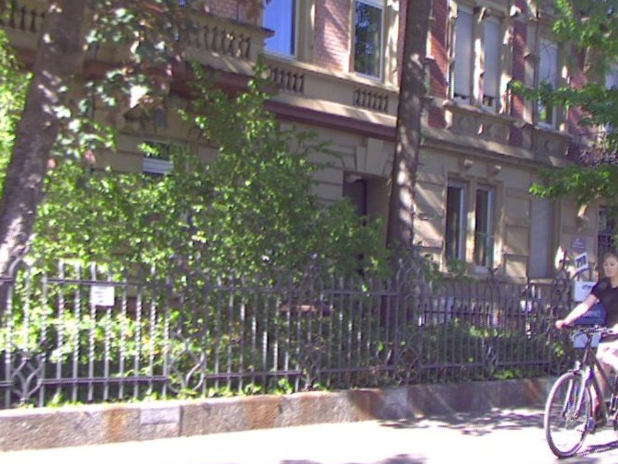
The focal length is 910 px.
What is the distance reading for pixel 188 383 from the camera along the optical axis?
7.90 metres

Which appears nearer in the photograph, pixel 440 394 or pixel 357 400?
pixel 357 400

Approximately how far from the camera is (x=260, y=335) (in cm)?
977

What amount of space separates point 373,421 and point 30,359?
11.3ft

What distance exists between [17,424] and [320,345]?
14.4 ft

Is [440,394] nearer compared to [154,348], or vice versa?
[154,348]

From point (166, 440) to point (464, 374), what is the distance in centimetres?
438

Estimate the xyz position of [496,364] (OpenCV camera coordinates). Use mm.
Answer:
(2150, 1486, 10706)

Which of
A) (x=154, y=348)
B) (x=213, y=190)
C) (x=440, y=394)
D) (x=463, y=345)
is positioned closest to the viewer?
(x=154, y=348)

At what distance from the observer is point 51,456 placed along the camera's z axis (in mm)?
6245

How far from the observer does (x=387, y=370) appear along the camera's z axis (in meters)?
9.75

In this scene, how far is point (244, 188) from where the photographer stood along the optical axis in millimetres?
10758

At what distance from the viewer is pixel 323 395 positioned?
863 cm

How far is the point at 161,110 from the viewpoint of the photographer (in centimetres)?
669

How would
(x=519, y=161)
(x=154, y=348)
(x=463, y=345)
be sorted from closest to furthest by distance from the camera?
1. (x=154, y=348)
2. (x=463, y=345)
3. (x=519, y=161)

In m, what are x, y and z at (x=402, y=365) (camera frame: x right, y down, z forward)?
(1.00, 1.40, 9.96)

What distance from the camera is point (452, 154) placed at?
1953 centimetres

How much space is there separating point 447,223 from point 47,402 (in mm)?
13550

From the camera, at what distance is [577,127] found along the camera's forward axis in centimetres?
2311

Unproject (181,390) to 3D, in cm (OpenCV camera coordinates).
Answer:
(-109, 130, 766)

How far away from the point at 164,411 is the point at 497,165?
14250 mm

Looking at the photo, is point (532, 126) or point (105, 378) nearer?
point (105, 378)

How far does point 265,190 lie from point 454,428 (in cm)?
420
